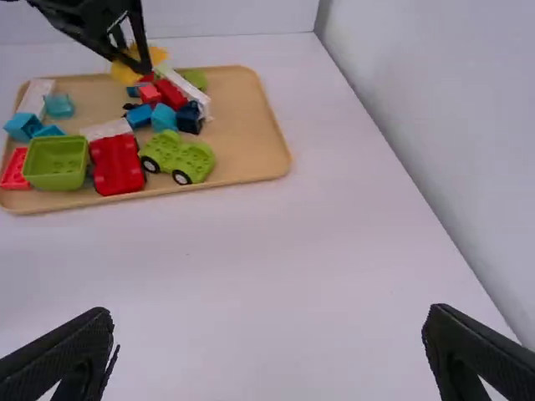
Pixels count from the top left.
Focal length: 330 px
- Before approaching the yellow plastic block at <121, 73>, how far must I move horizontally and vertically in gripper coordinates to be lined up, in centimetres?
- left 17.6 centimetres / up 4.5 centimetres
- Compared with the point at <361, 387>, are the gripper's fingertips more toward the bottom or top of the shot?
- top
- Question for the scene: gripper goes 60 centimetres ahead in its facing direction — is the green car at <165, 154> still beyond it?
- no
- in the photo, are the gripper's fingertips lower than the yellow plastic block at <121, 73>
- yes
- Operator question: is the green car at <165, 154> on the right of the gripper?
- no
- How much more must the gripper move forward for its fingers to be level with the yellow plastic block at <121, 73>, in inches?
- 13.5 inches
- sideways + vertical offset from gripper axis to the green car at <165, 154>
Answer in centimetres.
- left 14.0 centimetres / down 5.8 centimetres
